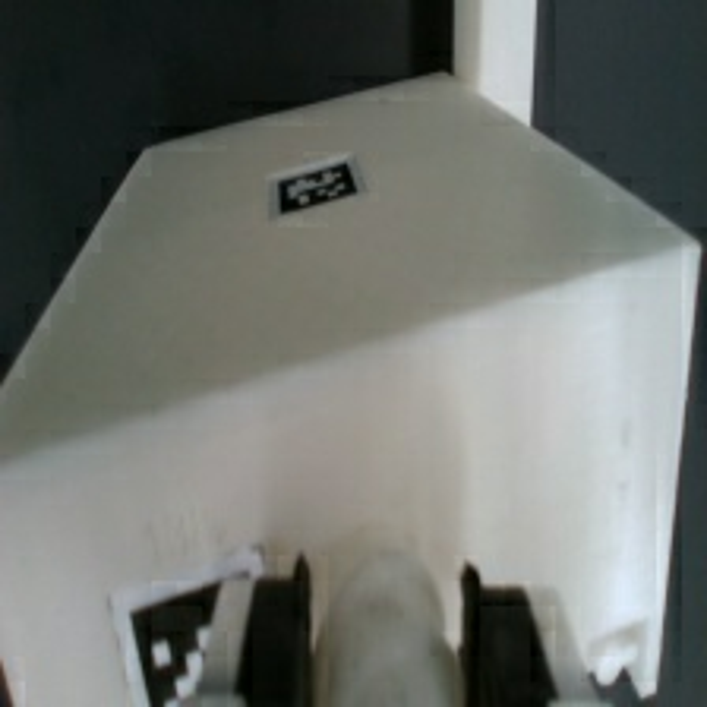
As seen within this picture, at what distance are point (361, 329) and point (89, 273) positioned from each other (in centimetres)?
7.0

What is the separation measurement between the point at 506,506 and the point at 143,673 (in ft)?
0.22

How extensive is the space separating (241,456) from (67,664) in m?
0.04

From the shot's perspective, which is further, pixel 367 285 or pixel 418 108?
pixel 418 108

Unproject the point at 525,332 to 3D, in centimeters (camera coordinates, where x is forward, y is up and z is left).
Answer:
(8.9, 0.2, -3.0)

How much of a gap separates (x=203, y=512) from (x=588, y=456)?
0.07m

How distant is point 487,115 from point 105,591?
0.420 feet

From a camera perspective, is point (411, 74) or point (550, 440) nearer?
point (550, 440)

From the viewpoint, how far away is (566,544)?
0.10 m

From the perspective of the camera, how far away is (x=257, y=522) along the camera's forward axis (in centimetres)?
8.6

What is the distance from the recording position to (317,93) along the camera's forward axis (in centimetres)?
19.7

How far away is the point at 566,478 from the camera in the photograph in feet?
0.32

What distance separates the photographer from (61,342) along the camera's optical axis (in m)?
0.09

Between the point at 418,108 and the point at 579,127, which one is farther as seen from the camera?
the point at 579,127

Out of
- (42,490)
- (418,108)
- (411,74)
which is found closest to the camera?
(42,490)

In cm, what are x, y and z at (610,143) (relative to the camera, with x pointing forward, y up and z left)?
(22.1, 5.1, -11.1)

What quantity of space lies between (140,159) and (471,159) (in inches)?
4.87

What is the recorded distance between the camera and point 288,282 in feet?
0.33

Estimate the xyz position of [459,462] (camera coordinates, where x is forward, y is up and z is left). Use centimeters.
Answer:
(9.2, -1.2, -1.9)

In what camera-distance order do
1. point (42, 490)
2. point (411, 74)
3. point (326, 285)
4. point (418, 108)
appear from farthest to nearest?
point (411, 74)
point (418, 108)
point (326, 285)
point (42, 490)

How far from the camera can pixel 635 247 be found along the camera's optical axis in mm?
94

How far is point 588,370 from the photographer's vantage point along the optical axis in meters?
0.09

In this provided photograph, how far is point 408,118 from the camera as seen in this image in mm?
166
